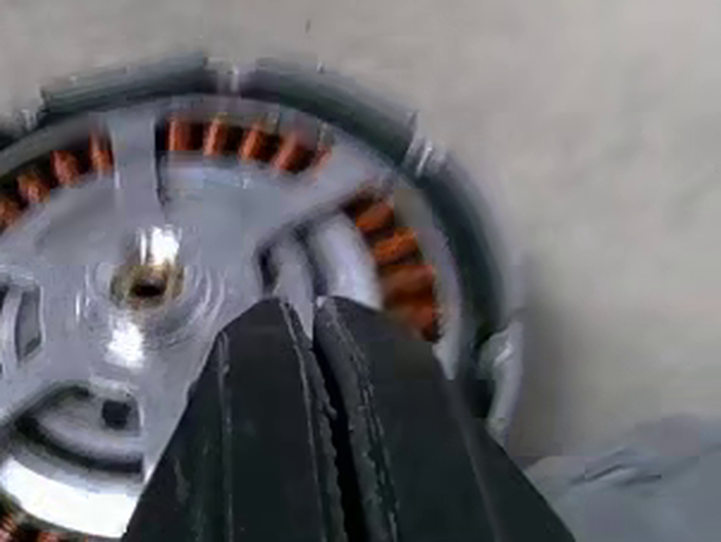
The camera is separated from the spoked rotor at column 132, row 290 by 0.13 m.
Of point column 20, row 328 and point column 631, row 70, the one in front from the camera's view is point column 20, row 328.
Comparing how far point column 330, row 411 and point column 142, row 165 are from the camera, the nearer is point column 330, row 411.
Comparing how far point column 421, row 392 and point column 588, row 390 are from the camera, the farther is point column 588, row 390.
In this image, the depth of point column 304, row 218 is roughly 0.14 m.
